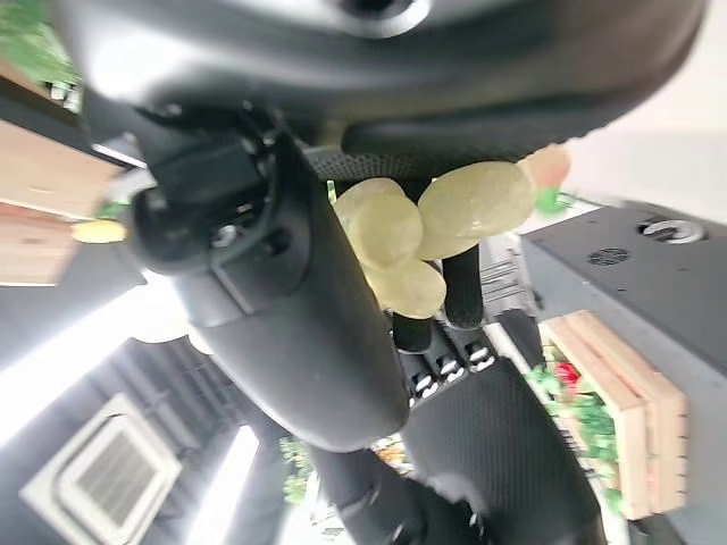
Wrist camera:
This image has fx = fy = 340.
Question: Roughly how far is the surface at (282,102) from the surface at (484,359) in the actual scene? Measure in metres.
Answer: ~0.190 metres

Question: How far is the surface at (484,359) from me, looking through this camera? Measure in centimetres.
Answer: ~20.3 centimetres

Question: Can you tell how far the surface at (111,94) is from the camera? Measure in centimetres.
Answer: ~4.7 centimetres

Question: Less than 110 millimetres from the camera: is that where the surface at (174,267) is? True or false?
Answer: True

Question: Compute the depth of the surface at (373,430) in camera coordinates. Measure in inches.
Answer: ~3.1 inches

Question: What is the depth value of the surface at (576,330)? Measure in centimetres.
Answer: ~94.7 centimetres

